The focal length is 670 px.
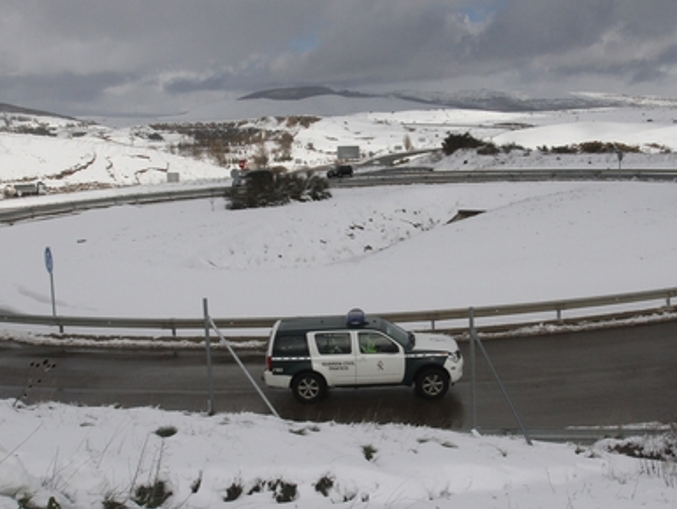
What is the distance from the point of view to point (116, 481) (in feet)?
22.5

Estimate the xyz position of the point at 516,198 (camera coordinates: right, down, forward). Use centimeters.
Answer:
(1263, -399, 4713)

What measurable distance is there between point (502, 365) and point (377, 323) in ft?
11.1

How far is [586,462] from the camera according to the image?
27.2 ft

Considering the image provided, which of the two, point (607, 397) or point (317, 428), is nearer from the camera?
point (317, 428)

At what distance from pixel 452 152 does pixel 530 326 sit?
2408 inches

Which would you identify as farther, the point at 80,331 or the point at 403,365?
the point at 80,331

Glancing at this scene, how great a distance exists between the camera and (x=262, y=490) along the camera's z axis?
7144 mm

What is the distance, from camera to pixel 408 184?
54401 mm

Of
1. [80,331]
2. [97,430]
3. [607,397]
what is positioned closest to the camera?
[97,430]

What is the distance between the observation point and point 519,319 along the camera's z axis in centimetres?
1908

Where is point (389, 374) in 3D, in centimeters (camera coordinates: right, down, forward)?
(99, 231, 1292)

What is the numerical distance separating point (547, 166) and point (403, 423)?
5767 cm

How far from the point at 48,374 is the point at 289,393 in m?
6.24

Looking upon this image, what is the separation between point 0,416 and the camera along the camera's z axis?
9.58m

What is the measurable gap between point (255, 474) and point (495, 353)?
9776mm

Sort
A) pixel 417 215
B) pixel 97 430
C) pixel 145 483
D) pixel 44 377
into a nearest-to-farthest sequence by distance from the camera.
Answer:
pixel 145 483, pixel 97 430, pixel 44 377, pixel 417 215

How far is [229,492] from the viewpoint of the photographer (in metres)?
6.98

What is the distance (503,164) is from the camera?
67.5 meters

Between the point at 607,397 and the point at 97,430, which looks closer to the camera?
the point at 97,430

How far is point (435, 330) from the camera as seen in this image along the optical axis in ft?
61.1

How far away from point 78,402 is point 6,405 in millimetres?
3120

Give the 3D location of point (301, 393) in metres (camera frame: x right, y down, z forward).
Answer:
(-0.71, 2.70, 13.00)
